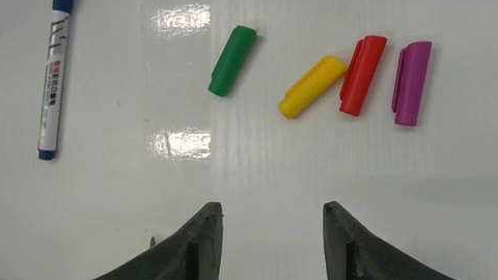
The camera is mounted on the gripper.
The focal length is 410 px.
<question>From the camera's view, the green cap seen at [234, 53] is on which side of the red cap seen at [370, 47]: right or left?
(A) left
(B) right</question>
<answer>A</answer>
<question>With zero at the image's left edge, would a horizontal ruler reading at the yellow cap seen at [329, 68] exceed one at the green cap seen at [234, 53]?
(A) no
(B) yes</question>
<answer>B</answer>
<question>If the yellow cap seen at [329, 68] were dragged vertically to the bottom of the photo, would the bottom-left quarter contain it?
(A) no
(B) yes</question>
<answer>A</answer>
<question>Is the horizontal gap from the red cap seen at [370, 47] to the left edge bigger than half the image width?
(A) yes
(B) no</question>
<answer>A</answer>
